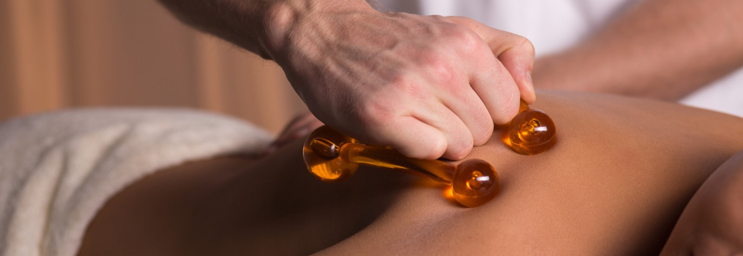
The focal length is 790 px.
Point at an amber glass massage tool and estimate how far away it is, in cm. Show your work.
Location: (352, 154)
Endpoints: (304, 147), (498, 185)
Size in the image = sqrt((498 - 304)**2 + (185 - 147)**2) = 198 px
Actual size ~ 9.5 cm
Distance = focal length * actual size / size in the image = 790 * 9.5 / 198 = 37.9 cm
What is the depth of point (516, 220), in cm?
35.6
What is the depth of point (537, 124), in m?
0.374
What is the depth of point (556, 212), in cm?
35.9
